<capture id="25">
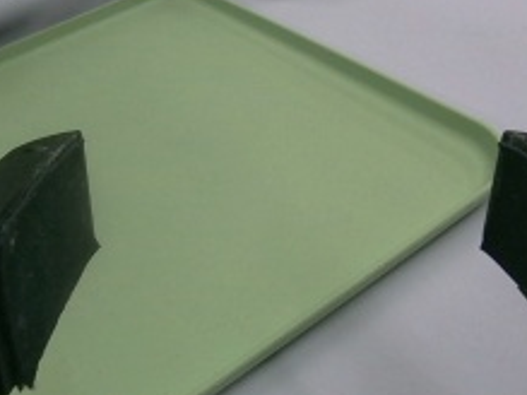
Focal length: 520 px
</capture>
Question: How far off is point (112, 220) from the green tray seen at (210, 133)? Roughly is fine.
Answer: 8 cm

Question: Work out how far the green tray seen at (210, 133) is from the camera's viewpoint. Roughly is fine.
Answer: 31 cm

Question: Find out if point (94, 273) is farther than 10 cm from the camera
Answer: yes

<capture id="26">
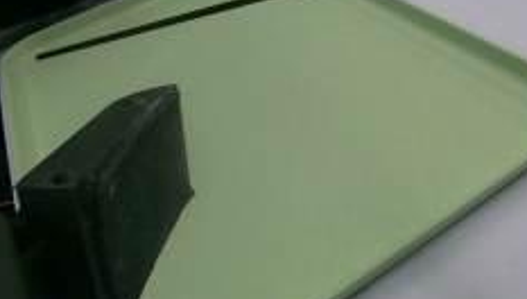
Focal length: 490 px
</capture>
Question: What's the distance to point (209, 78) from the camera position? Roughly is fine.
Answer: 35 cm

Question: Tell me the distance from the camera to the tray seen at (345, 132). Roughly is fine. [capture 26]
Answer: 27 cm

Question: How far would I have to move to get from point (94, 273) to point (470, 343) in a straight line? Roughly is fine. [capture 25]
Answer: 16 cm

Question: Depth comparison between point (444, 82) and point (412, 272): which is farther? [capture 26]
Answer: point (444, 82)

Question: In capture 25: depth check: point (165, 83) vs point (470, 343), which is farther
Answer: point (165, 83)

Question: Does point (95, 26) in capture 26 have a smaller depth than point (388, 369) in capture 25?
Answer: no

